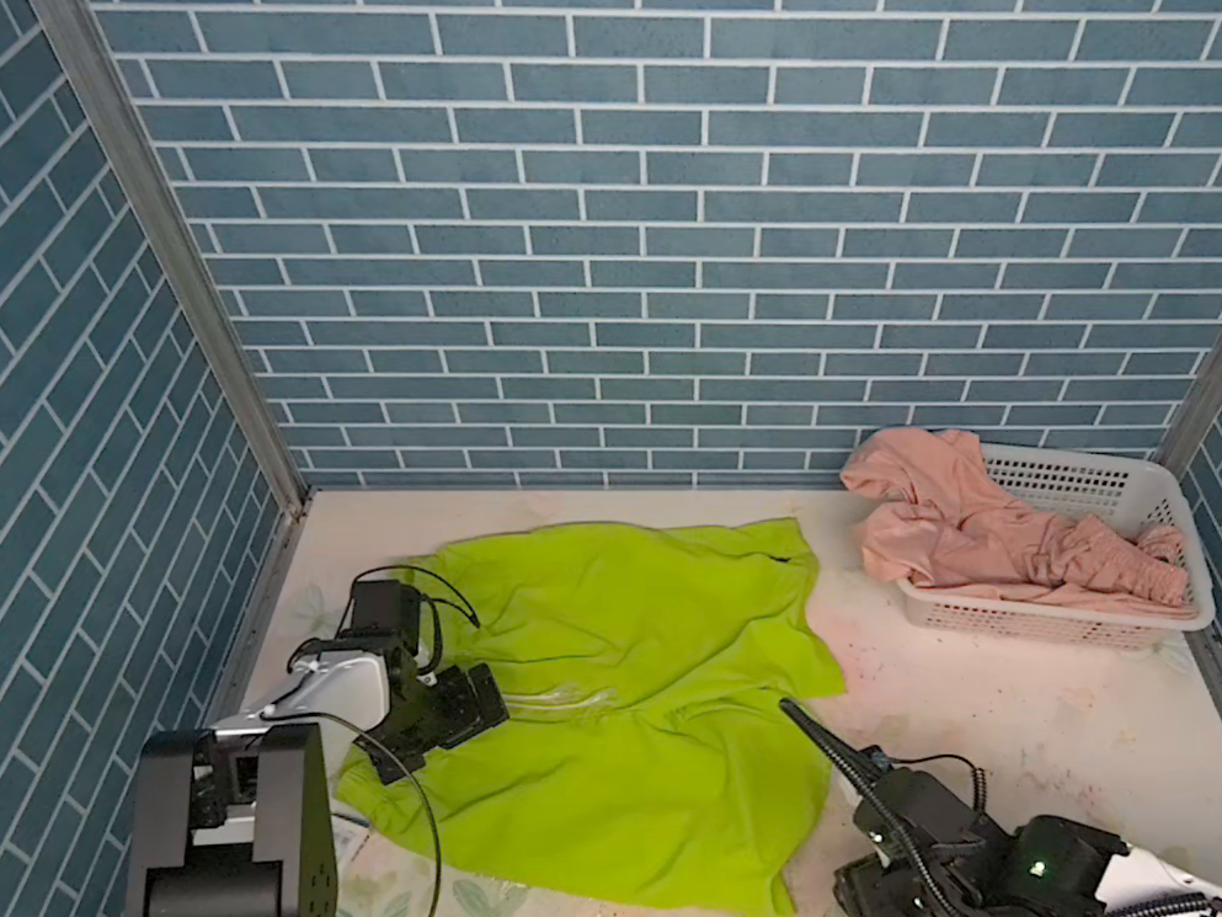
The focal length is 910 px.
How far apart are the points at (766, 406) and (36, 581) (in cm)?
80.8
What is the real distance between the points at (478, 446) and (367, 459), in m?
0.16
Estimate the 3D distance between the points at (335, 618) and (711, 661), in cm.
47.3
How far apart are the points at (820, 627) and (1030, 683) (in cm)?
25.0
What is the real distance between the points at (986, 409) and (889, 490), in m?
0.20
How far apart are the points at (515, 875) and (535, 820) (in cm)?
5.6
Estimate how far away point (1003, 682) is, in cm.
105.5
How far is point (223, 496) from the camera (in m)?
1.13
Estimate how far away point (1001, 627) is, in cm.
104.0
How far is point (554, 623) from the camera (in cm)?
107.7
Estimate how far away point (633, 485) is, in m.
1.28
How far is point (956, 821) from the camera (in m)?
0.62
